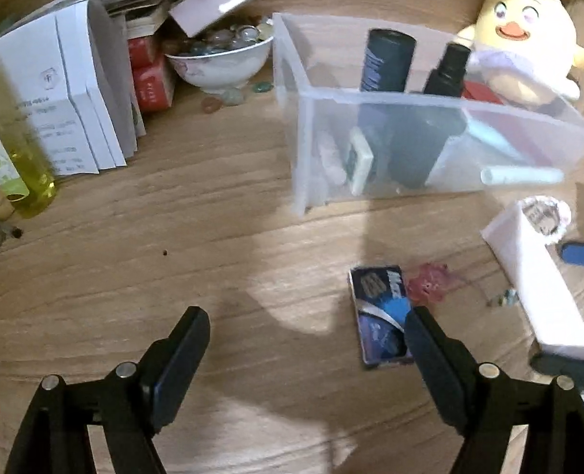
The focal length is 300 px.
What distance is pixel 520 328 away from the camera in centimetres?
12.3

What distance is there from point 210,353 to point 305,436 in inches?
2.20

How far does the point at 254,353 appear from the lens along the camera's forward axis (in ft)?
0.40

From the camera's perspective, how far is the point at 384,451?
9.5 cm

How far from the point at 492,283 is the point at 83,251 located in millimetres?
249

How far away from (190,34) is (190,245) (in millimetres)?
179

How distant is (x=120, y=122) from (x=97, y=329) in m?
0.14

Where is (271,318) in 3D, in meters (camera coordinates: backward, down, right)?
(-0.133, 0.038, -0.010)

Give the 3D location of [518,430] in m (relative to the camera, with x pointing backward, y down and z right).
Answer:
(-0.089, 0.099, 0.112)

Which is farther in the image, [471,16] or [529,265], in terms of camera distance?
[471,16]

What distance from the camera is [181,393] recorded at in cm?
7.6

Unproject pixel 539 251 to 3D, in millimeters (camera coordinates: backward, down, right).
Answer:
(-125, 9, 142)

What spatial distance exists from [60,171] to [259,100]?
186mm

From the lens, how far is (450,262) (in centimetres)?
14.9

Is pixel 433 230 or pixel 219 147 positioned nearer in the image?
pixel 433 230

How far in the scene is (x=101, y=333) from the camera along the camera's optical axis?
0.407 feet

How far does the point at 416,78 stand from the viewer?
9.92 inches

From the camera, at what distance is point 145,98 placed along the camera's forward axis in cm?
20.4

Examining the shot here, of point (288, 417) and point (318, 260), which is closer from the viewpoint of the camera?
point (288, 417)

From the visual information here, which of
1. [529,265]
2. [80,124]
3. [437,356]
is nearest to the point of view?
[437,356]

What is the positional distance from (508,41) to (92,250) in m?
0.45

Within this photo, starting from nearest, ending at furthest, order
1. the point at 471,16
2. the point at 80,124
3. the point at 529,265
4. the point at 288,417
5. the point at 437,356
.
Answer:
the point at 437,356, the point at 288,417, the point at 529,265, the point at 80,124, the point at 471,16

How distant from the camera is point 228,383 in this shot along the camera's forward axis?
11.5 centimetres
